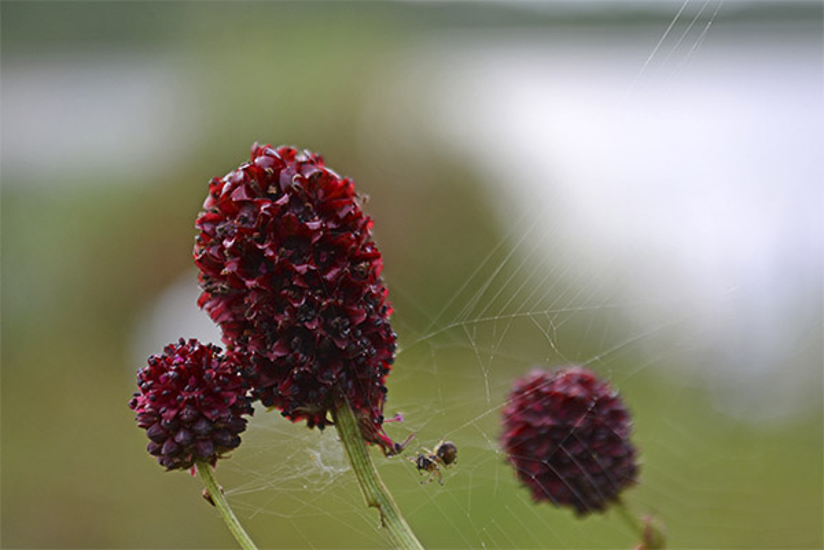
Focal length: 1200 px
(1) What would you say the width of the dark red flower head at pixel (x=297, y=288) is (centimetres)?
Solution: 1.3
(2) How long is the dark red flower head at pixel (x=297, y=288) in actual size (centimetres)?
Solution: 2.4
(3) how far the dark red flower head at pixel (x=297, y=288) from the spider at pixel (x=436, y=459)
Give it in centimetres.
Solution: 2.5
(4) Tell me the distance from the camera to the spider at pixel (x=436, y=459). Give it in centimetres.
Solution: 10.4
